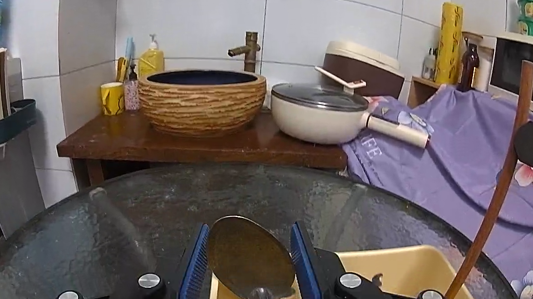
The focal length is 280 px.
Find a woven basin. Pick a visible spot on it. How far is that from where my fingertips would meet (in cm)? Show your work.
Where the fingertips would meet: at (250, 229), depth ≈ 13.1 cm
Woven basin: at (187, 102), depth ≈ 65.1 cm
Forward = object depth − fingertip depth = 65.1 − 13.1 = 52.0 cm
Right of the fingertips ≈ -15.3 cm
Down from the fingertips ≈ -16.6 cm
Distance = √(forward² + right² + down²) = √(52.0² + (-15.3)² + (-16.6)²) = 56.7 cm
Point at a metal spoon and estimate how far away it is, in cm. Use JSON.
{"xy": [248, 260], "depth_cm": 11.9}
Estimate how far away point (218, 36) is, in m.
0.987
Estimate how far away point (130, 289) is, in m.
0.072
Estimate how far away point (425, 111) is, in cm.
86.3
